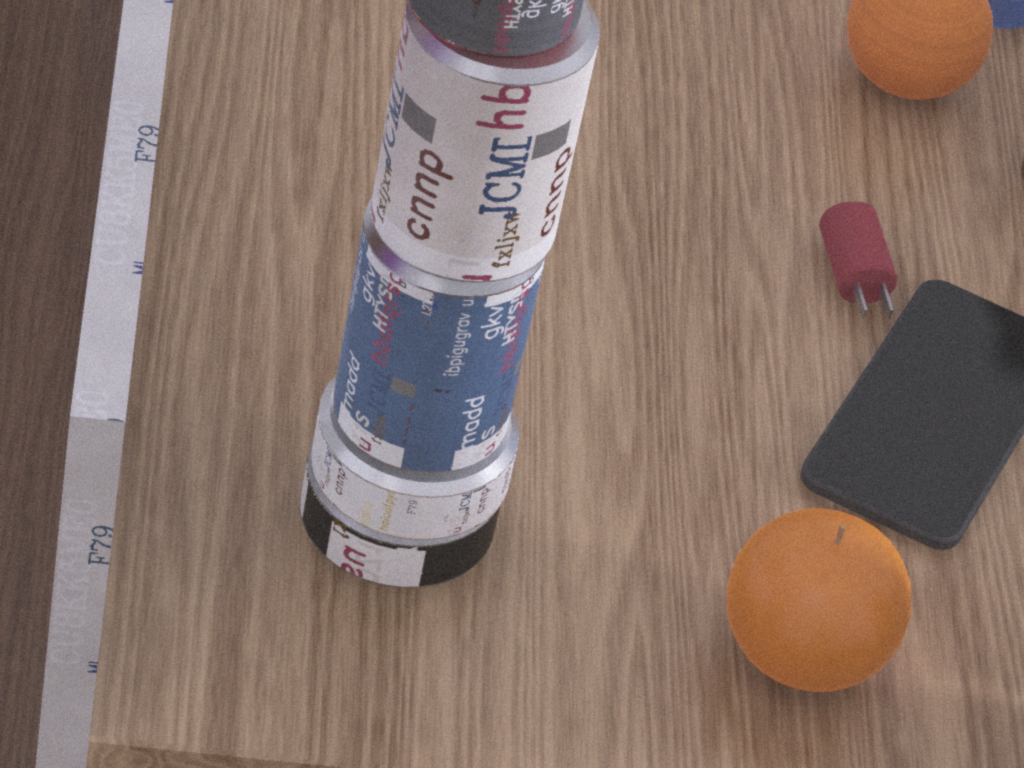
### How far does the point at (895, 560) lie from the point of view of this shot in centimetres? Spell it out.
One hundred forty-nine centimetres

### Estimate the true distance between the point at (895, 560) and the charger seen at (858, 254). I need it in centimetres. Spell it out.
Twenty-three centimetres

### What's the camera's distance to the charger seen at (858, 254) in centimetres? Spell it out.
One hundred sixty-eight centimetres

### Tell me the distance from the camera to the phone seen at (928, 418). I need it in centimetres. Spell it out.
One hundred sixty-four centimetres

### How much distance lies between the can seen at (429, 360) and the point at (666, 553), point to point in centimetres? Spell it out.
Nineteen centimetres

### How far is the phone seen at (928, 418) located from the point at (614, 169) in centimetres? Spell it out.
Twenty-one centimetres

